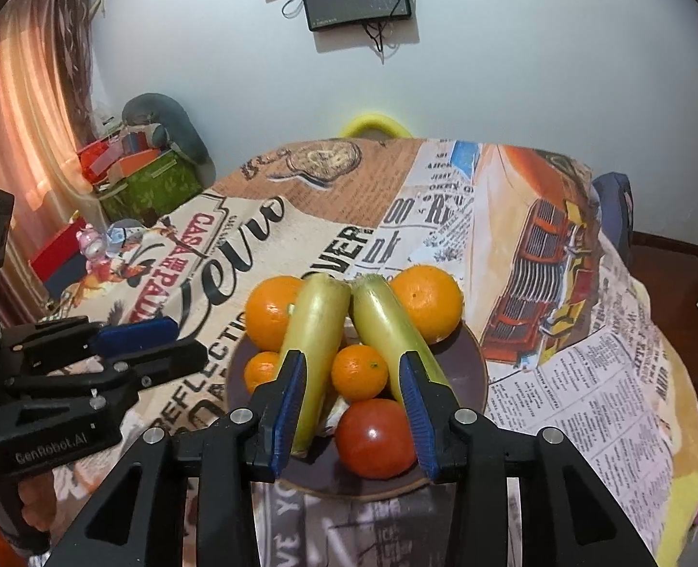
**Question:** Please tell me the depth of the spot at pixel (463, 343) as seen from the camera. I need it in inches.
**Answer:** Around 8.6 in.

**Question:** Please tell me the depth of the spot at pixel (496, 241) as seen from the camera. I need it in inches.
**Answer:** Close to 11.7 in.

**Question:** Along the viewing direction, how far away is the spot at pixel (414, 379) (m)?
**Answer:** It's about 0.097 m away.

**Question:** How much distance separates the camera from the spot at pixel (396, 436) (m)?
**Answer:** Looks like 0.140 m.

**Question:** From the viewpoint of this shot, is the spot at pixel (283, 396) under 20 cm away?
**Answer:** yes

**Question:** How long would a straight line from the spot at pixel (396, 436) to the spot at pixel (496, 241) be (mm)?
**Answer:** Roughly 245 mm.

